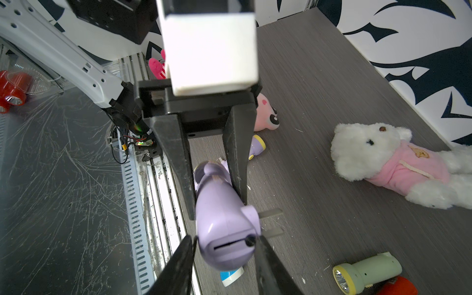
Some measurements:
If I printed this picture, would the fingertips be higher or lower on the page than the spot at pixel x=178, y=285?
higher
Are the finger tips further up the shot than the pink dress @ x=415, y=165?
no
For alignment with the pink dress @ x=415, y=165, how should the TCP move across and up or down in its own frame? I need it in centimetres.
right by 36.6 centimetres / down by 8.3 centimetres
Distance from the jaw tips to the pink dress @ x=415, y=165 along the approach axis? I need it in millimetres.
216 millimetres
